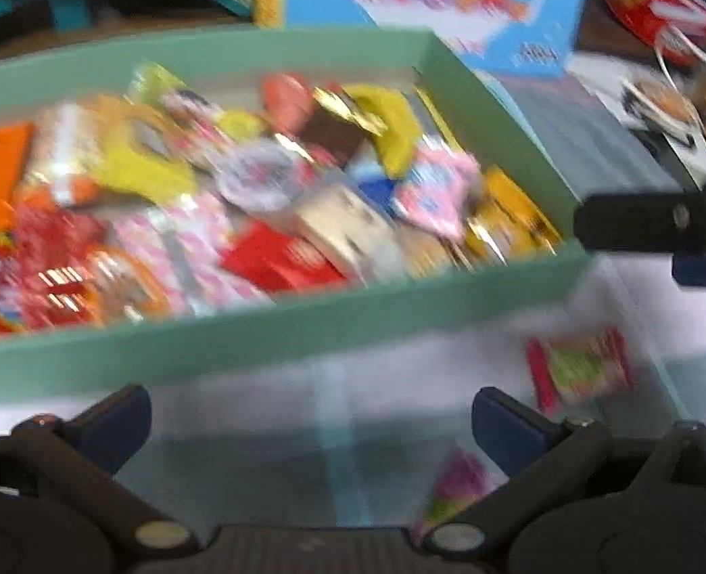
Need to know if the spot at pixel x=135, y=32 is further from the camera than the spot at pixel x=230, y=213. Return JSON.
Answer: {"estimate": true}
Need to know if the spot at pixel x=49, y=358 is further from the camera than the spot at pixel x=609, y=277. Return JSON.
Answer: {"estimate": false}
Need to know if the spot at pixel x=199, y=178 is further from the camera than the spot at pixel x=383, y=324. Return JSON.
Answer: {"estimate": true}
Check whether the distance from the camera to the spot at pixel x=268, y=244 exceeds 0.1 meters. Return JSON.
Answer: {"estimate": true}
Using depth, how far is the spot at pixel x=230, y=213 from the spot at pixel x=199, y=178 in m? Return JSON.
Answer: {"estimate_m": 0.036}
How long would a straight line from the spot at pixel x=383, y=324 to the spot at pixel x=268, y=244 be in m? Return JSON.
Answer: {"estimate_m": 0.071}
